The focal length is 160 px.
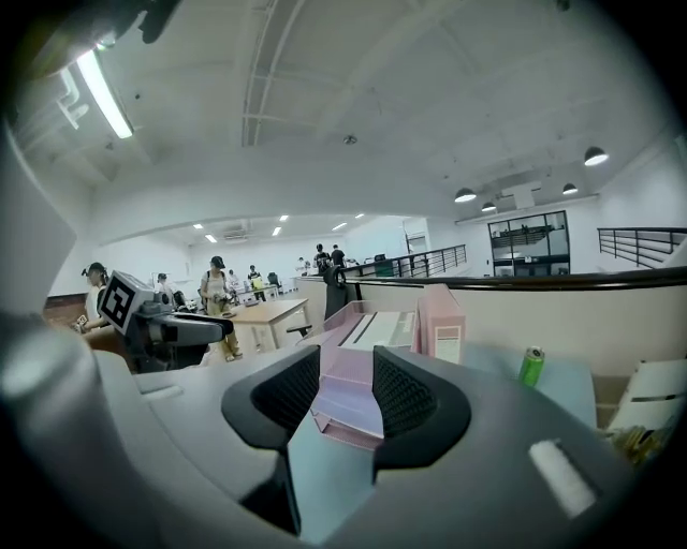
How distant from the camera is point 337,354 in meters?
0.352

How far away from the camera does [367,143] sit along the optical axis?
2.782 metres

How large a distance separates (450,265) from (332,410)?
6.475m

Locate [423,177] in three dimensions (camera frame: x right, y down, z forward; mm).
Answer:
(2218, -2551, 3945)

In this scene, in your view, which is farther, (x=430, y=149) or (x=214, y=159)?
(x=430, y=149)

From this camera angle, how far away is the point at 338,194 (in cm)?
302.2

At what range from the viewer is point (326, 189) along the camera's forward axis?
2898mm

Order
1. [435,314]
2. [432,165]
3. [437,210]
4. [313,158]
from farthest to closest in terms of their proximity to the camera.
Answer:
1. [437,210]
2. [432,165]
3. [313,158]
4. [435,314]

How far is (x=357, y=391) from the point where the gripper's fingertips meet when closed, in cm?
28.4

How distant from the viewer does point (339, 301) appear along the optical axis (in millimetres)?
1161

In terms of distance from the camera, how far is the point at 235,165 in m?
2.092

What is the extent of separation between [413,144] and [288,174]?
263.5 centimetres

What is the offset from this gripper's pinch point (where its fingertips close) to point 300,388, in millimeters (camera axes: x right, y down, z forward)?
(-20, 19, -26)

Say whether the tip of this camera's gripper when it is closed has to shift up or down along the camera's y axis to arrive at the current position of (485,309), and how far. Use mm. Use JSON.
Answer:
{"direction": "down", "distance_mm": 112}

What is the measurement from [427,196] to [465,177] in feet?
4.208

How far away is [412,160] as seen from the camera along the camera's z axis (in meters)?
3.286

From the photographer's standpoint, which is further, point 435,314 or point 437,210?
point 437,210

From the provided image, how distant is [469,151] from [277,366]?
15.645 ft

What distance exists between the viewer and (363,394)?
11.17 inches

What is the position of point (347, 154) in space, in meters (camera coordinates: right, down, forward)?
(0.051, -2.404, 3.026)

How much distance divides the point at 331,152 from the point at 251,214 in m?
2.009

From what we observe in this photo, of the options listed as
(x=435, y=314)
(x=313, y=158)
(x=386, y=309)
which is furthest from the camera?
(x=313, y=158)

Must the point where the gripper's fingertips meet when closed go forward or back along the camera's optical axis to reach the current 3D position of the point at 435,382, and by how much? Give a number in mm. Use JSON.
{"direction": "back", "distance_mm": 49}

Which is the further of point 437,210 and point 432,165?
point 437,210

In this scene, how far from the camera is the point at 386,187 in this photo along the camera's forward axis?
3.586m

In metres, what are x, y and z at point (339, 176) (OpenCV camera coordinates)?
(-0.103, -1.842, 2.995)

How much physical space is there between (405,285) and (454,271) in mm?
5855
